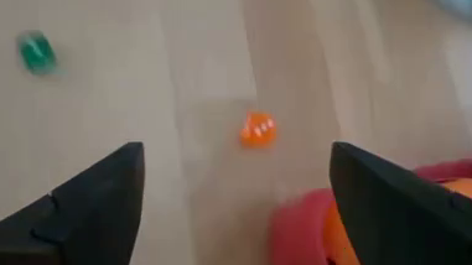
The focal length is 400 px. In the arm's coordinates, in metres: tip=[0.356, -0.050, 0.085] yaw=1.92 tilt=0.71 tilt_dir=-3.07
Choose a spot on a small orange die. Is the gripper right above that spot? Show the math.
Small orange die: at (258, 133)
Where the gripper would land: (180, 190)
Gap right in the picture ≈ 0.040 m
Gap up in the picture ≈ 0.030 m
Picture right, in the arm's axes = (cos(yaw), sin(yaw)) = (cos(1.92), sin(1.92)) = (-0.342, 0.940)
Picture up, in the arm's axes = (-sin(yaw), cos(yaw)) = (-0.940, -0.342)
Move = gap right × picture right + gap up × picture up = 0.040 × (-0.342, 0.940) + 0.030 × (-0.940, -0.342) = (-0.042, 0.027) m
New position = tip + move = (0.356, -0.050) + (-0.042, 0.027) = (0.314, -0.023) m
Distance to move = √((-0.042)² + 0.027²) = 0.050 m
Lined up (within 0.02 m)? 0.050 ≥ 0.02, so no
